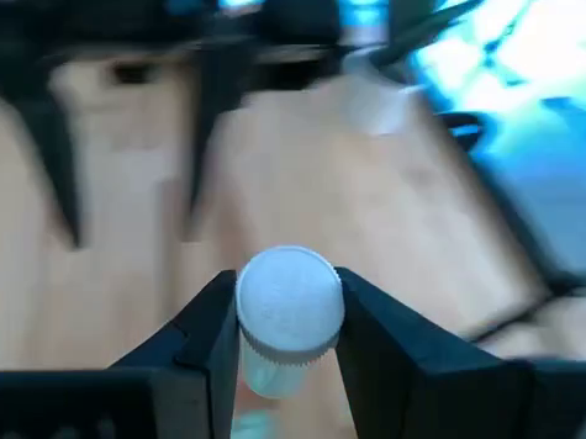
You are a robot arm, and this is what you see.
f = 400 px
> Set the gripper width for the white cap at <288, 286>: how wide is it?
0.023 metres.
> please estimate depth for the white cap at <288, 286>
0.090 metres.
